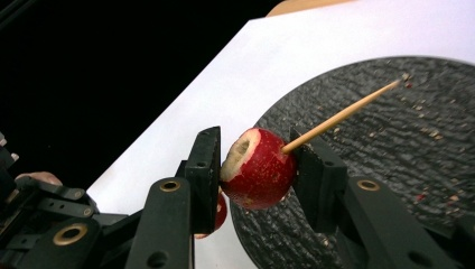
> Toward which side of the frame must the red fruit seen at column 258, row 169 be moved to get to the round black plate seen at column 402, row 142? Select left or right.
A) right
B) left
A
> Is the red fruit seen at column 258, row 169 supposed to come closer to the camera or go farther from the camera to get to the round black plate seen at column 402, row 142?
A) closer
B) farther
B
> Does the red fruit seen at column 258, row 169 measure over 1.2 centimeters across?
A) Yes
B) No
A
